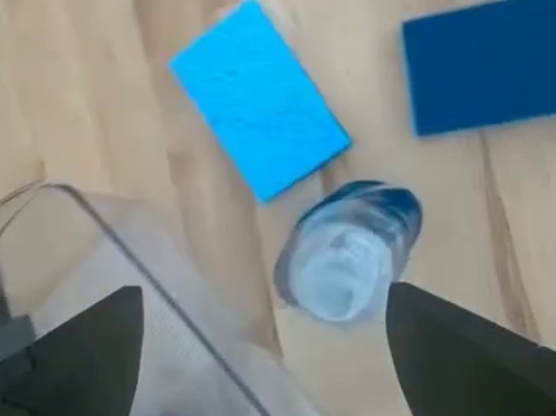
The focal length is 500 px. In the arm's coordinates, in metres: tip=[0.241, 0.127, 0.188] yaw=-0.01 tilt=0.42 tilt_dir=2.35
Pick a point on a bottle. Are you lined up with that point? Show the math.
Bottle: at (346, 249)
Going straight down, the gripper lands at: (296, 275)
Gap right in the picture: about 0.014 m
Gap up in the picture: about 0.008 m
Picture right, in the arm's axes = (cos(yaw), sin(yaw)) = (cos(-0.01), sin(-0.01)) = (1.000, -0.010)
Picture up, in the arm's axes = (-sin(yaw), cos(yaw)) = (0.010, 1.000)
Move = gap right * picture right + gap up * picture up = 0.014 * (1.000, -0.010) + 0.008 * (0.010, 1.000) = (0.014, 0.008) m
New position = tip + move = (0.241, 0.127) + (0.014, 0.008) = (0.255, 0.135) m
Distance to move = sqrt(0.014^2 + 0.008^2) = 0.016 m
Lined up (within 0.02 m)? 0.016 < 0.02, so yes
